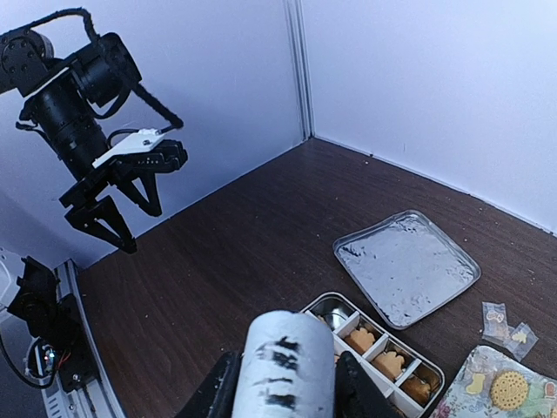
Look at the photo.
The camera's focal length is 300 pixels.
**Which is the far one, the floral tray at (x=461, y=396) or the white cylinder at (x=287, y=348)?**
floral tray

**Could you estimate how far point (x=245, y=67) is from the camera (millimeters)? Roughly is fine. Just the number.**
643

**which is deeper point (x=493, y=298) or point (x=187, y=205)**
point (x=187, y=205)

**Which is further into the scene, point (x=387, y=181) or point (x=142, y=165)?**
point (x=387, y=181)

